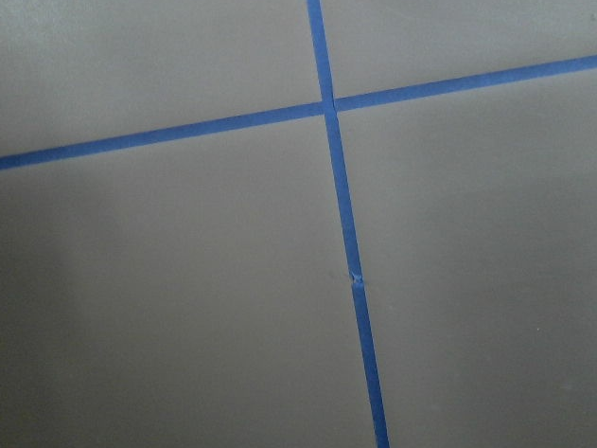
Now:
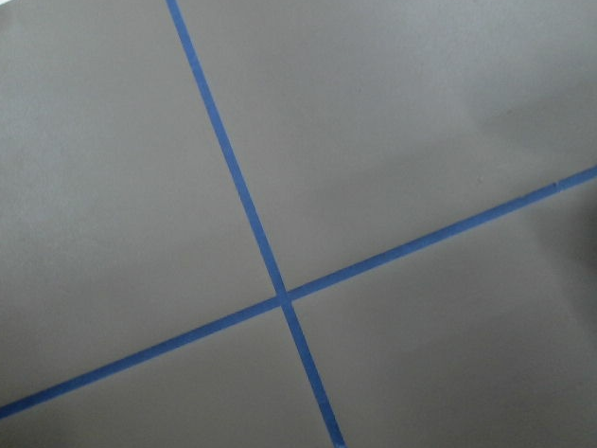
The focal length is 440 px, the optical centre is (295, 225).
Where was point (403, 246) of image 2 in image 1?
[482, 76]
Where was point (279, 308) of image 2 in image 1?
[321, 116]
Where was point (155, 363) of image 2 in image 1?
[169, 147]
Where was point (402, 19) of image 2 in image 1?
out of view
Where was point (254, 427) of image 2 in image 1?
[268, 238]
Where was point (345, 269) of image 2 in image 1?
[408, 88]
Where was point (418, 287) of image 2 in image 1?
[485, 127]
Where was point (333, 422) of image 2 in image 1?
[354, 251]
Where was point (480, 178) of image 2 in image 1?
[594, 15]
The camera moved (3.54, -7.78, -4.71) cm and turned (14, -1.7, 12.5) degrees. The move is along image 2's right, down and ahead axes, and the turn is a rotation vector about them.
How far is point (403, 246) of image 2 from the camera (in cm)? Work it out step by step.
In image 1: (482, 76)
Lens distortion: small
Without the rotation = (482, 76) rotated by (-14, 1.7, -12.5) degrees = (462, 151)
Shift in y = 151 - 246 = -95 px
Pixels from centre = 151 - 225 = -74 px
Depth = (focal length · move down - pixels from centre · move ahead) / shift = (440 · (-7.78) - (-74) · (-4.71)) / (-95) = (-3423.2 - 348.54) / (-95) = -3771.74 / (-95) = 39.7 cm
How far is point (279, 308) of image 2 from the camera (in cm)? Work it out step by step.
In image 1: (321, 116)
Lens distortion: small
Without the rotation = (321, 116) rotated by (-14, 1.7, -12.5) degrees = (321, 220)
Shift in y = 220 - 308 = -88 px
Pixels from centre = 220 - 225 = -5 px
Depth = (focal length · move down - pixels from centre · move ahead) / shift = (440 · (-7.78) - (-5) · (-4.71)) / (-88) = (-3423.2 - 23.55) / (-88) = -3446.75 / (-88) = 39.2 cm
